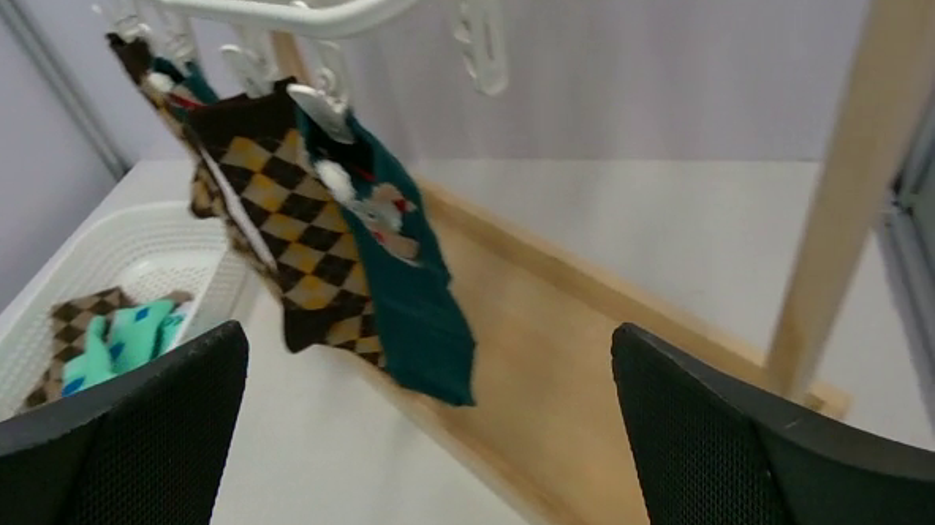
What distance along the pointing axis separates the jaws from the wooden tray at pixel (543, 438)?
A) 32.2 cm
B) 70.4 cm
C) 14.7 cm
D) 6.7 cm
C
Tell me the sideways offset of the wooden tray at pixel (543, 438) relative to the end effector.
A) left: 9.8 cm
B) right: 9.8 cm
B
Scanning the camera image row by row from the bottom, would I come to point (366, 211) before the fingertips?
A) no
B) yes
A
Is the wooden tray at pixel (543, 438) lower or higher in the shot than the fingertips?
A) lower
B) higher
A
